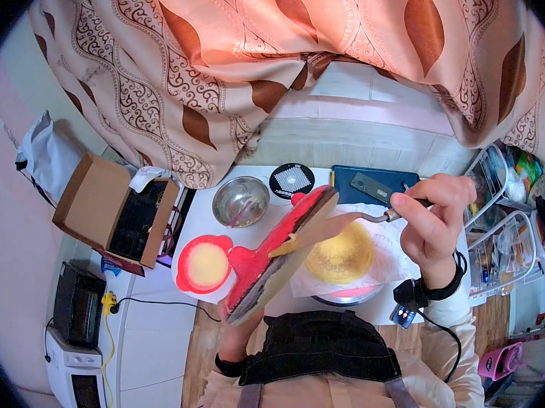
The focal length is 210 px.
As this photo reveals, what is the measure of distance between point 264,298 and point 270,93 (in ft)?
1.760

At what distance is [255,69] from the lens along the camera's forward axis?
1.557 feet

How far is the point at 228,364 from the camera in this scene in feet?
0.971

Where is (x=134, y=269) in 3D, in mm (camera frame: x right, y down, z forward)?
(-598, 282, 727)

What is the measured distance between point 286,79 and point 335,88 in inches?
5.71

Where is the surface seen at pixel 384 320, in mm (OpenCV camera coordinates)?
(356, 375, 523)

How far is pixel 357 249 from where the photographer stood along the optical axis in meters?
0.497

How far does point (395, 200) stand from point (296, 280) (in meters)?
0.425

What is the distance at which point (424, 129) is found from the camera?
55.4 cm

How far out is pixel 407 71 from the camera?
1.105 ft

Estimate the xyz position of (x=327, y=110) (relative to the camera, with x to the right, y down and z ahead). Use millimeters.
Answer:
(175, -305, 616)

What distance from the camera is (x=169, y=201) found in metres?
0.754

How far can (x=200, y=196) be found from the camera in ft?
2.918

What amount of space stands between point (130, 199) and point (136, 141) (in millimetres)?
293

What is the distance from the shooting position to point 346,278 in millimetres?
479

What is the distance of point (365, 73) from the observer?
0.448 m

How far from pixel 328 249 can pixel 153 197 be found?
2.373ft
